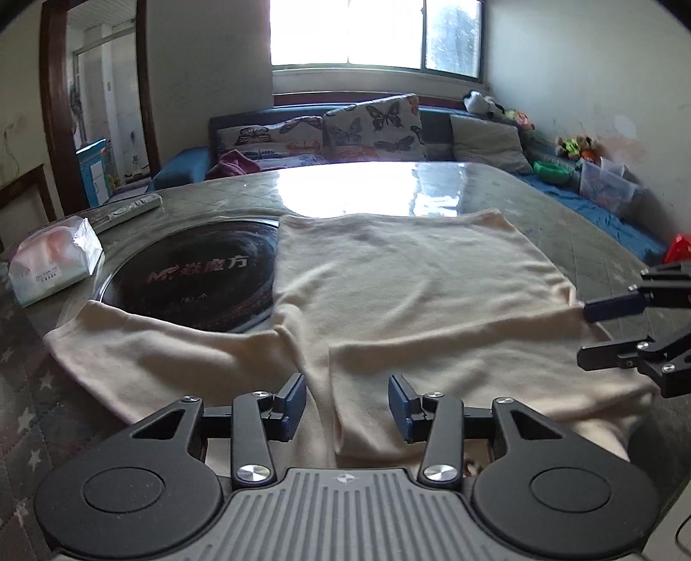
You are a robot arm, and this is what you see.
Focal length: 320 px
- How much is the distance from the spot at 556,113 to the round black hotplate at 194,276? [cm]
- Just about 272.3 cm.
- Distance of the desk at 554,227 relative to the cream garment at 410,276? [cm]
- Looks like 29.6 cm.
- Which is farther out, the desk at 554,227 or the cream garment at 410,276?
- My answer is the desk.
- Depth of the spot at 246,224 minus depth of the spot at 262,483? [cm]
- By about 32.1 cm.
- Looking at this photo, is the round black hotplate at 194,276 or the spot at 556,113 farther from where the picture was taken?
- The spot at 556,113 is further away.
- How far away from the viewer does the spot at 580,178 sit? [cm]
- The camera is 155.2 cm from the spot at 580,178.
- What's the distance to the spot at 611,252 from the camera position? [cm]
- Looks like 34.5 cm.
- What's the range from the camera to the spot at 460,132? [cm]
- It's roughly 183.3 cm from the lens.
